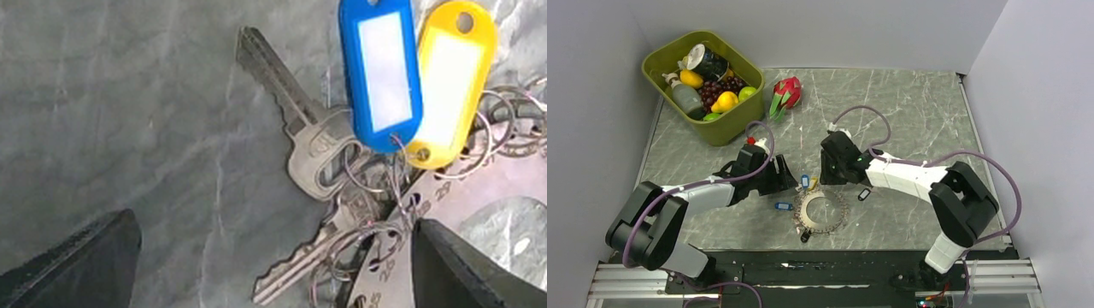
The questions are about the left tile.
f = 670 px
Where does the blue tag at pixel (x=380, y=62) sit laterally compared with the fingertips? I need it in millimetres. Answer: 27 millimetres right
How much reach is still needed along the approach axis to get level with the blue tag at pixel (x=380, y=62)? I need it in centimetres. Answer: About 4.9 centimetres
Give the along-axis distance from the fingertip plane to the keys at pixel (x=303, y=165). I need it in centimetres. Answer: About 2.8 centimetres
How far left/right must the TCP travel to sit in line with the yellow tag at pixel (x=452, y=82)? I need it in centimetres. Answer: 4.9 centimetres right
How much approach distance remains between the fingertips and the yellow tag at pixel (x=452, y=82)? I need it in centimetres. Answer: About 5.5 centimetres
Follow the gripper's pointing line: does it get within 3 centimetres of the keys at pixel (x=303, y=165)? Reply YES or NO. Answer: YES
